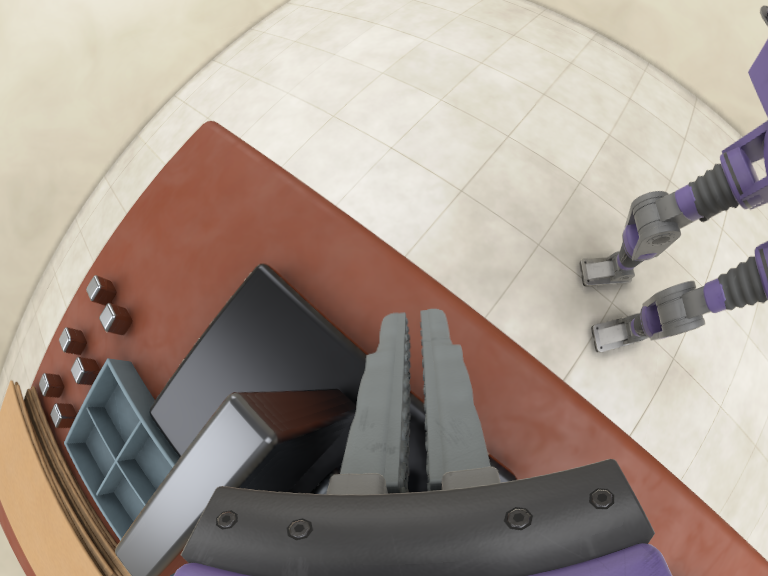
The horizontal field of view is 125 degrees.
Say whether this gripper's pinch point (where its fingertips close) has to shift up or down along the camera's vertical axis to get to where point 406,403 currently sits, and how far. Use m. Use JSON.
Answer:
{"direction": "down", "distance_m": 0.019}

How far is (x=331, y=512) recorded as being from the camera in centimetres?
5.3

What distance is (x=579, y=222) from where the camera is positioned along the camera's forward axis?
1009 mm

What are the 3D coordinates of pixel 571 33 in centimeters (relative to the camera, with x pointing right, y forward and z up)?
(92.2, 124.1, 125.1)

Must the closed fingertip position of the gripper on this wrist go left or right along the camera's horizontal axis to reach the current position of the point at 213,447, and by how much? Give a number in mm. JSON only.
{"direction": "left", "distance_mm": 74}

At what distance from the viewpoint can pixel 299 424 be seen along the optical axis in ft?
0.417

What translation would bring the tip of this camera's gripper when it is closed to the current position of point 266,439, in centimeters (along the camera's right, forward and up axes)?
(-5.3, -6.4, -3.1)

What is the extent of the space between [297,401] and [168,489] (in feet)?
0.228

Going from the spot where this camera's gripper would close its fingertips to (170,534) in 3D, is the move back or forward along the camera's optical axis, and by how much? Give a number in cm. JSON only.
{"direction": "back", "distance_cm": 7.0}

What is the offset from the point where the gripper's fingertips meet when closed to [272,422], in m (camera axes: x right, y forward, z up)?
(-0.053, -0.056, -0.027)

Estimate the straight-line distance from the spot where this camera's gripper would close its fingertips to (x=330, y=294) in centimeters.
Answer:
13.0

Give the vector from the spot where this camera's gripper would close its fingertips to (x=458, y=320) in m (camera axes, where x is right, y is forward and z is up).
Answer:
(0.041, 0.095, -0.006)

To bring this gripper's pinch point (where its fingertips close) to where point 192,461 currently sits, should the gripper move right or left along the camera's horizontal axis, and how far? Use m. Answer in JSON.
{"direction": "left", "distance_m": 0.084}

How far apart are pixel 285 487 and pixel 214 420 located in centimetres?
11.6

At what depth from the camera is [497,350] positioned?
251mm

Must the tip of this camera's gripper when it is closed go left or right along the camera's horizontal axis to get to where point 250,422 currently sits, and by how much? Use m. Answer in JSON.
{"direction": "left", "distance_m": 0.059}

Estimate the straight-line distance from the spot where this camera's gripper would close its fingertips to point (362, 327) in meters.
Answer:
0.110

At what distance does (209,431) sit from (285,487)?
0.373 feet

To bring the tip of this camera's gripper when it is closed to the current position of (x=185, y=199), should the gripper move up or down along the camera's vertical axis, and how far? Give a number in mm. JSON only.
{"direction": "up", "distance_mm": 116}

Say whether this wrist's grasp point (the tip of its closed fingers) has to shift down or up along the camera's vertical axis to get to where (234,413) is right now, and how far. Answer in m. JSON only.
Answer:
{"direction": "down", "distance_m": 0.024}
